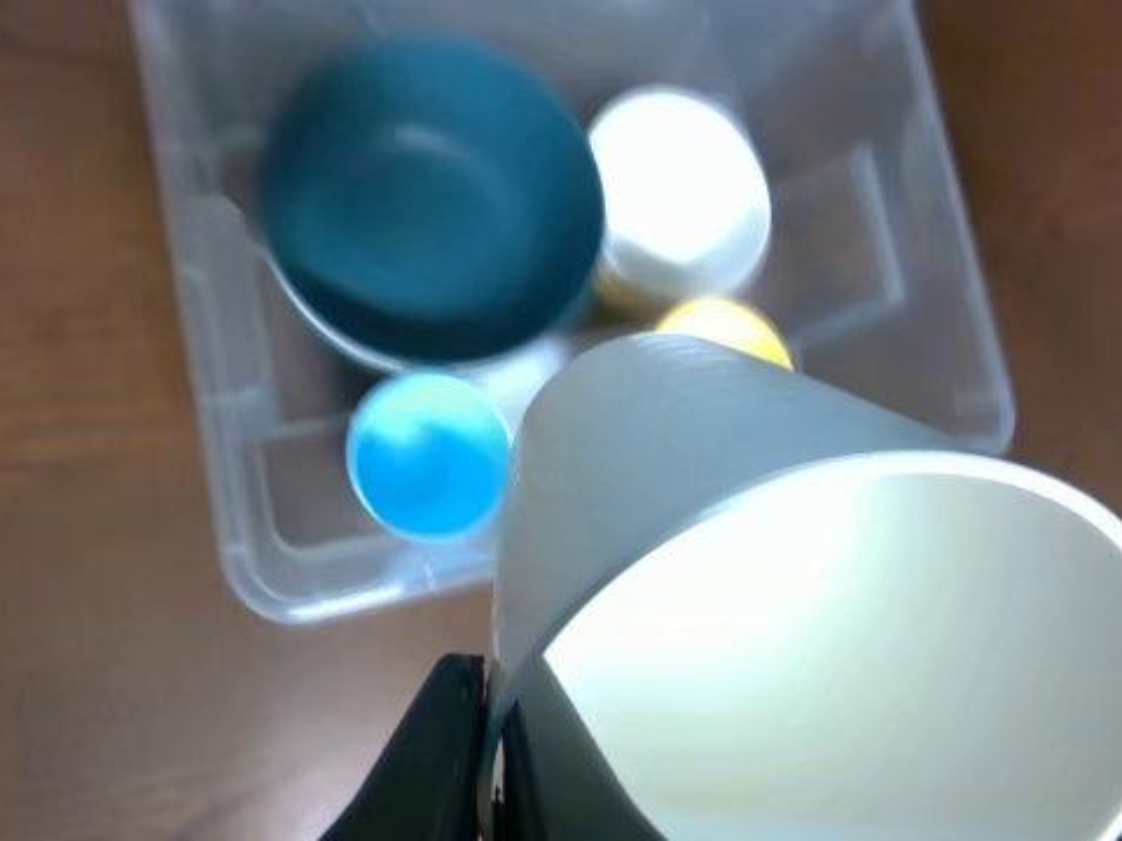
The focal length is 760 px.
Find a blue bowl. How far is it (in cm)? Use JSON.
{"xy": [431, 176], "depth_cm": 41.7}
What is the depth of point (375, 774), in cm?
6.5
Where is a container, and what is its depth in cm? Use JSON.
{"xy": [868, 288], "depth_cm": 44.3}
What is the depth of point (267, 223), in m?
0.337
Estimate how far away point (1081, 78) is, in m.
0.620
